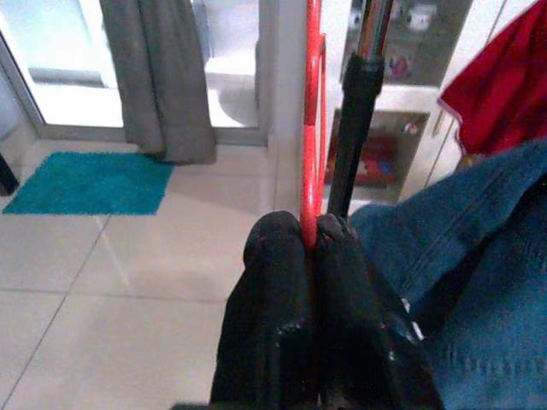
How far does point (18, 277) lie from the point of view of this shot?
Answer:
94.0 cm
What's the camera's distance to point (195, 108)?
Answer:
108.9 cm
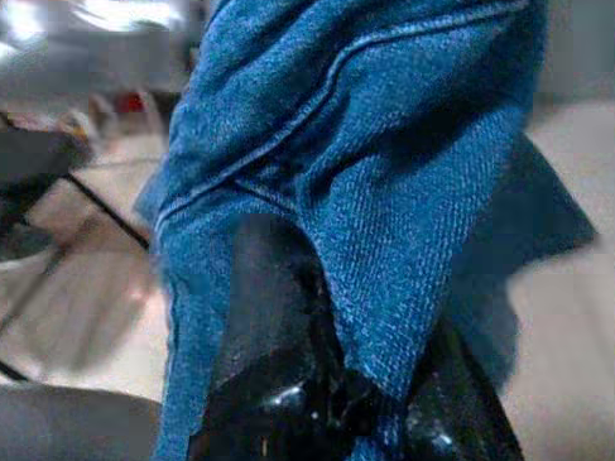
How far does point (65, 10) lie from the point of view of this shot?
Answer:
27.4 cm
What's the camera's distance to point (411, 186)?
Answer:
8.2 cm
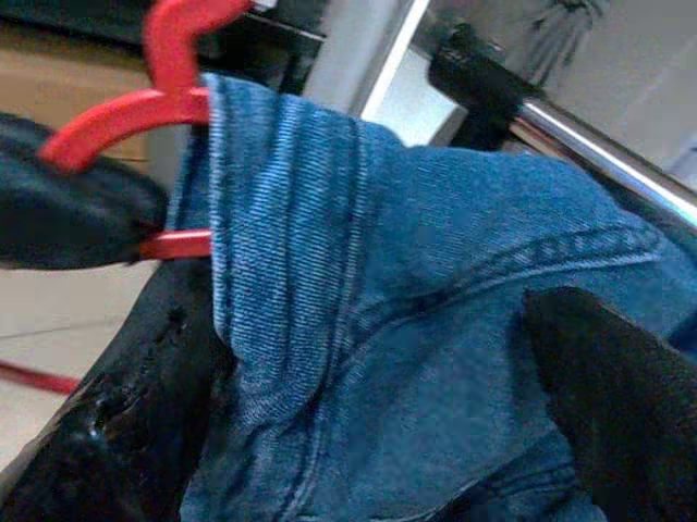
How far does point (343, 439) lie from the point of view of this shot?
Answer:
9.7 cm
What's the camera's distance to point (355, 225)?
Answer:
8.5 cm
